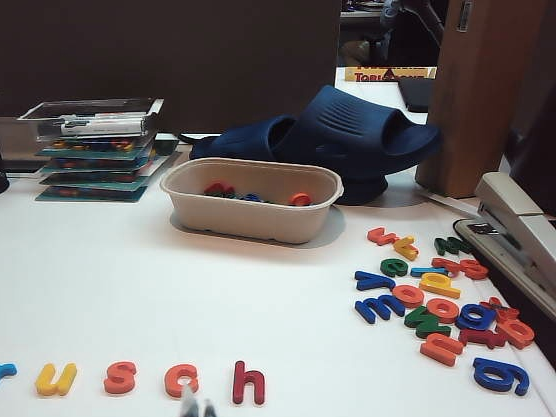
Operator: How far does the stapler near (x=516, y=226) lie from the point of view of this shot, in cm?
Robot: Maybe 39 centimeters.
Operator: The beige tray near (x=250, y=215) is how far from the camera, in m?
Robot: That's 0.44 meters.
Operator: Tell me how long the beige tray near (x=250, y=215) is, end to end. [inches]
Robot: My estimate is 6 inches.
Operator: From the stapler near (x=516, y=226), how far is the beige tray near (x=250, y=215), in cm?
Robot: That's roughly 23 centimeters.
